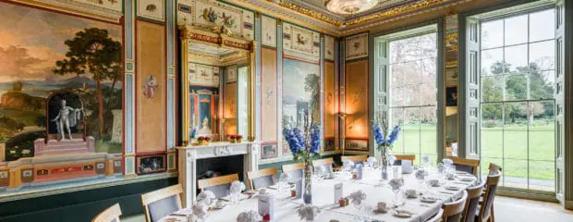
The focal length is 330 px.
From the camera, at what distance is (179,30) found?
16.4 feet

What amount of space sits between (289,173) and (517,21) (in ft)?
16.6

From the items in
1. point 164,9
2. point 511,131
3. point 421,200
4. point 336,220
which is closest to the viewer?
point 336,220

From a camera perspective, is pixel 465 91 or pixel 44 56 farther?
pixel 465 91

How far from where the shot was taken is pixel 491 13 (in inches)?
235

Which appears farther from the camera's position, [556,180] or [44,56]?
[556,180]

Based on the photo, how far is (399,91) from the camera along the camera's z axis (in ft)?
24.2

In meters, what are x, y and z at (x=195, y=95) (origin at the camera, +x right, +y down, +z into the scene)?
(-1.44, -0.24, 5.18)

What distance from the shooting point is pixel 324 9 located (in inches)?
273

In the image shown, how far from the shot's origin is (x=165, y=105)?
15.9 feet

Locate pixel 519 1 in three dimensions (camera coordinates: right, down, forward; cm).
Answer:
(398, -187, 558)

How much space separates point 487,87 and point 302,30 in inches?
150

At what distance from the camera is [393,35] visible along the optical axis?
285 inches

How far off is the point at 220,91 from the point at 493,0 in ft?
16.6

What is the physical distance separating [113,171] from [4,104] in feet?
4.60

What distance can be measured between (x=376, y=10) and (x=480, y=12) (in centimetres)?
193

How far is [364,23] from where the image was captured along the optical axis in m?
7.40

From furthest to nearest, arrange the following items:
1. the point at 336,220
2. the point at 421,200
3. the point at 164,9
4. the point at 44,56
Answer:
the point at 164,9
the point at 44,56
the point at 421,200
the point at 336,220

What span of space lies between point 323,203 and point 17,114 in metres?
3.47

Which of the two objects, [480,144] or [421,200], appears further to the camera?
[480,144]

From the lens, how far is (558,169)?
536cm

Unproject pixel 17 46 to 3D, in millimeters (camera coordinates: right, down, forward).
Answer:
(-2987, -712, 3623)

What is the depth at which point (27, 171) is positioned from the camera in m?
3.68
